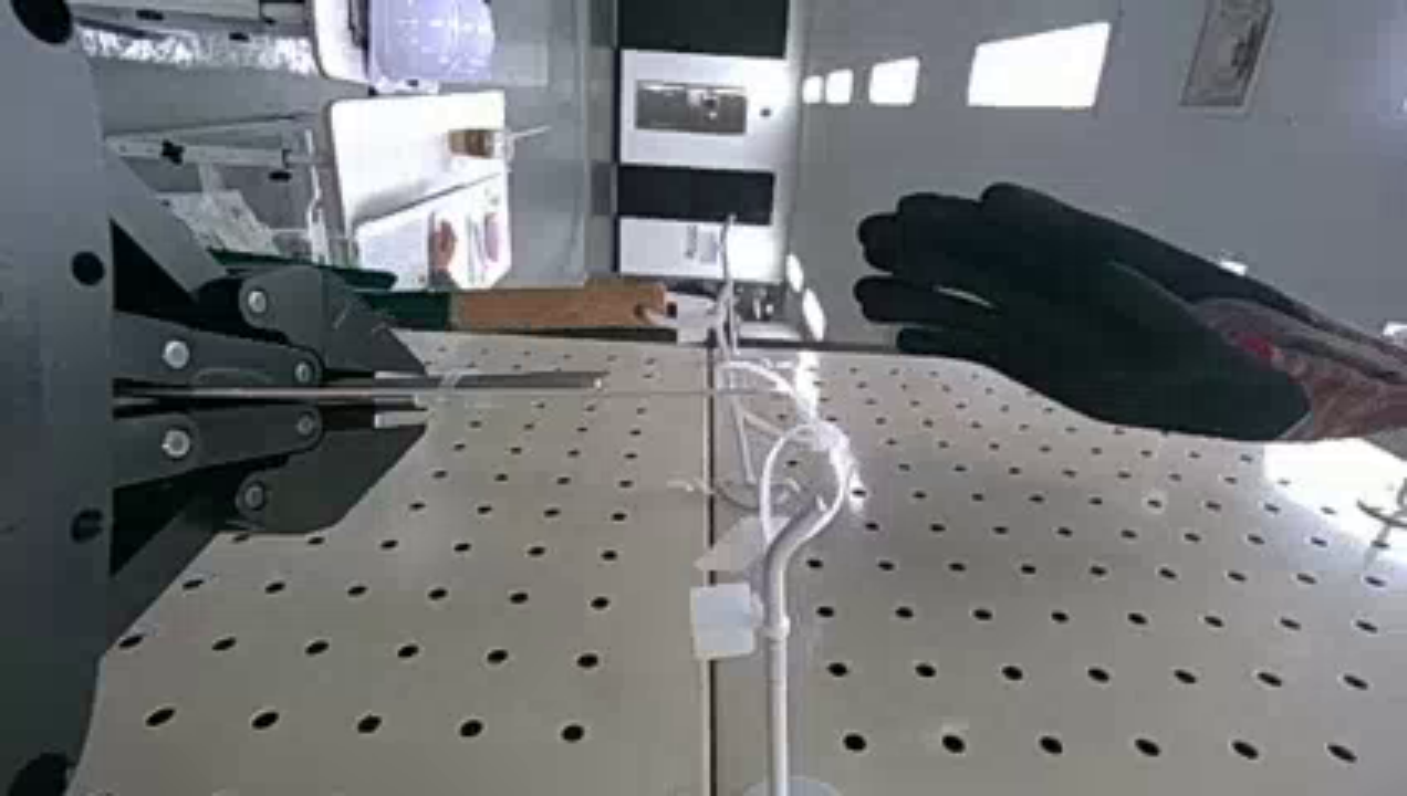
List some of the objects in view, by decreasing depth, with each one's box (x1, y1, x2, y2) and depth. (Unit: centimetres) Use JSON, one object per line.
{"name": "white table", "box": [329, 90, 508, 229], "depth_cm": 155.3}
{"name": "white table", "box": [73, 335, 1407, 796], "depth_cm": 27.5}
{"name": "black glove", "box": [856, 186, 1307, 441], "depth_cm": 27.0}

